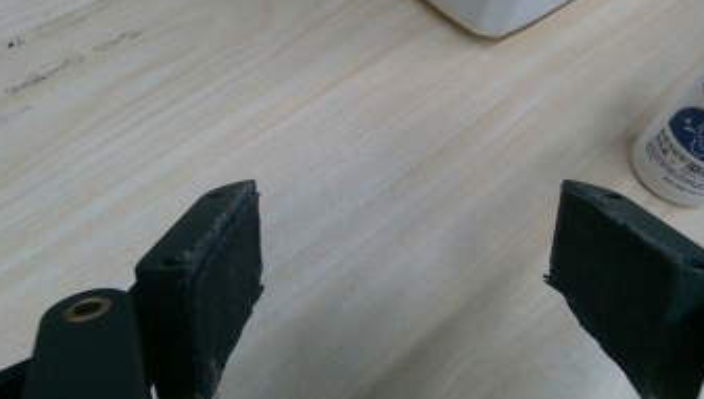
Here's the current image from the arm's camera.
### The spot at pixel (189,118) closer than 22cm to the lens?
yes

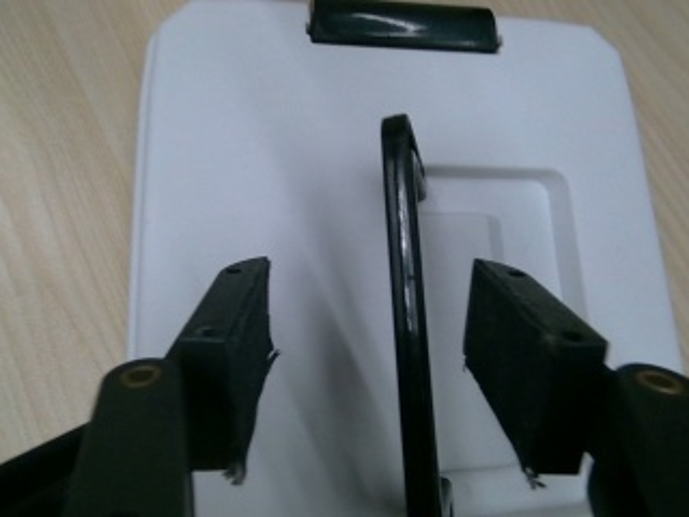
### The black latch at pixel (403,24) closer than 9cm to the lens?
no

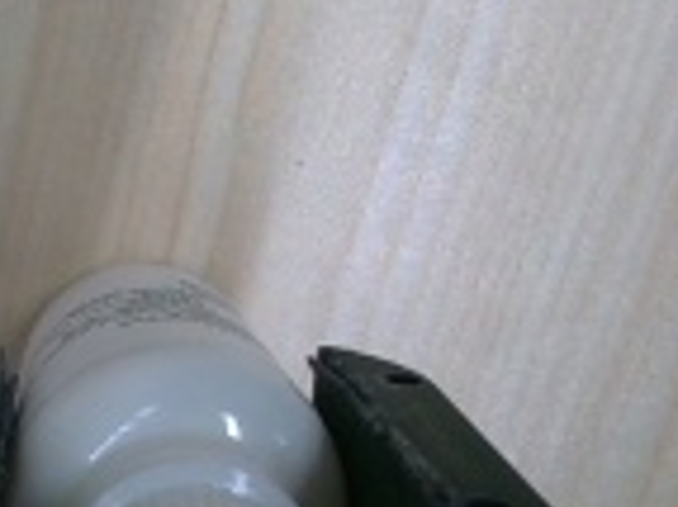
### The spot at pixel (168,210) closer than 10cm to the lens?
no

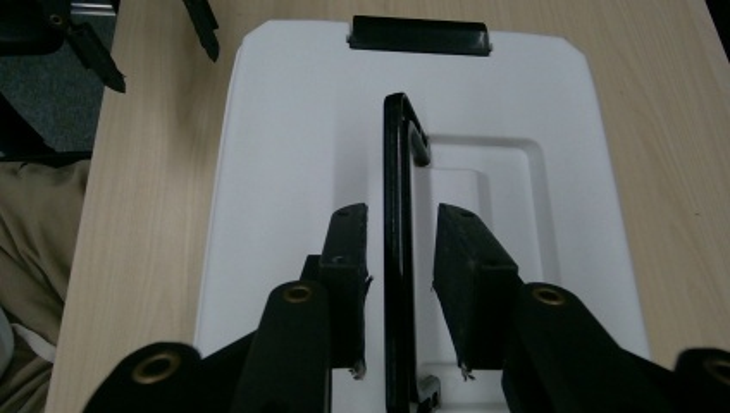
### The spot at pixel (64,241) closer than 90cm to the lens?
yes

